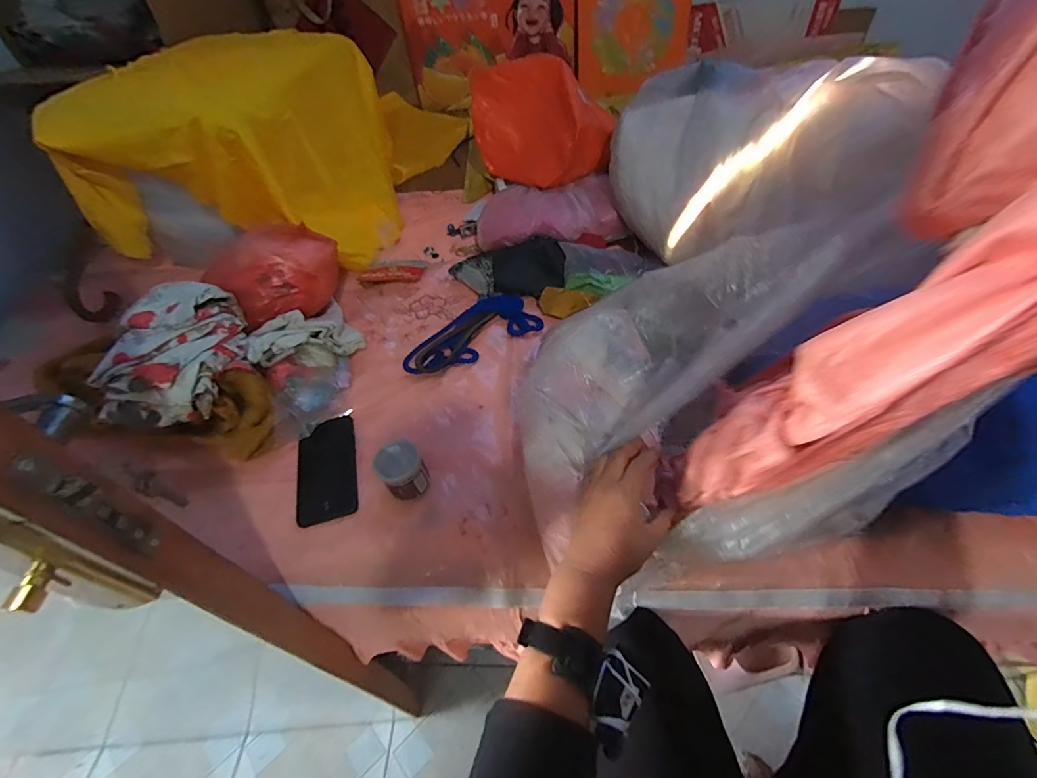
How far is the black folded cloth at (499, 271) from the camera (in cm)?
83.1
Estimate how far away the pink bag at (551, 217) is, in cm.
86.7
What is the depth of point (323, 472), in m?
0.629
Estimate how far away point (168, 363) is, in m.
0.586
